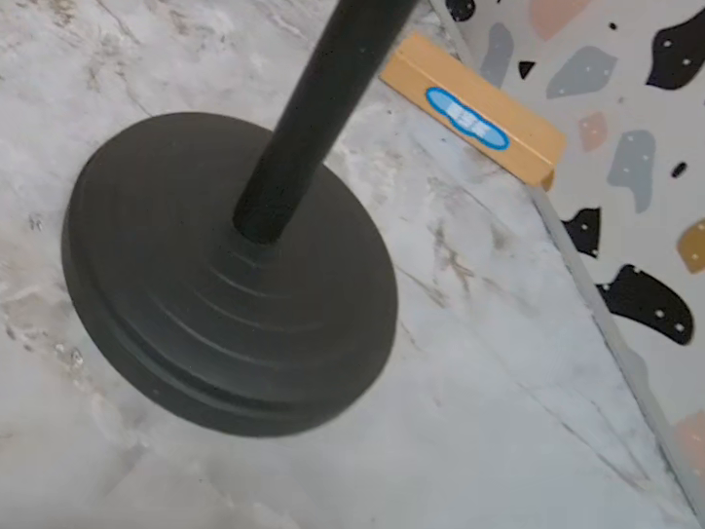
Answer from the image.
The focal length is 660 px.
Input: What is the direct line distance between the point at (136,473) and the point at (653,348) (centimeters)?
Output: Around 28.4 cm
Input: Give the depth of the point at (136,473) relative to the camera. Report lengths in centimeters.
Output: Around 16.1 cm
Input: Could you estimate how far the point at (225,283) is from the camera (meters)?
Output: Around 0.188 m
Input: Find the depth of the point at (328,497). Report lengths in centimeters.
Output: Around 19.0 cm
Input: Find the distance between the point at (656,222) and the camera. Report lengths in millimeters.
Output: Around 381 mm
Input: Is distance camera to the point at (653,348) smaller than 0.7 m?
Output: Yes
